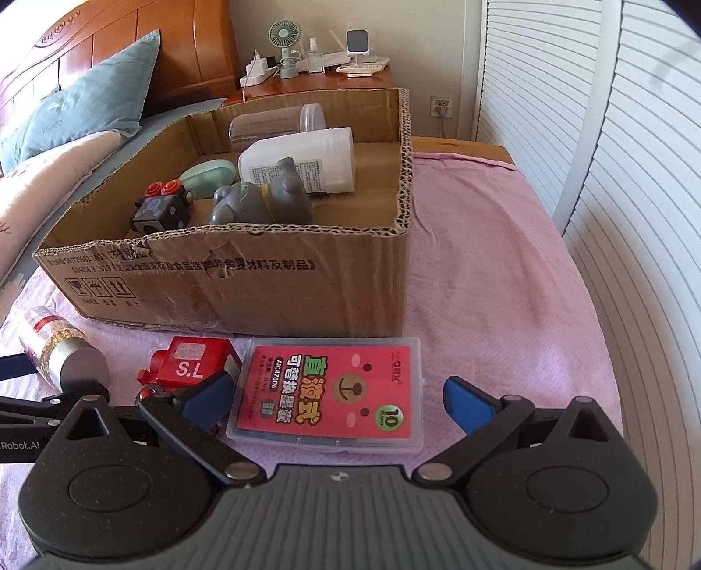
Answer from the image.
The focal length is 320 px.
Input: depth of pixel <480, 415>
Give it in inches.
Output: 3.8 in.
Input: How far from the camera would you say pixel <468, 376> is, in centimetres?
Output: 16.0 cm.
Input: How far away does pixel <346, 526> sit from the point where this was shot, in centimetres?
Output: 4.2 cm.
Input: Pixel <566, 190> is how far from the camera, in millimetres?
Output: 441 mm.
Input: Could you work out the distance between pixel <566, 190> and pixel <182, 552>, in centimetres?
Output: 62.7 cm.
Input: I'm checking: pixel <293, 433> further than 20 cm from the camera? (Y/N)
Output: N.
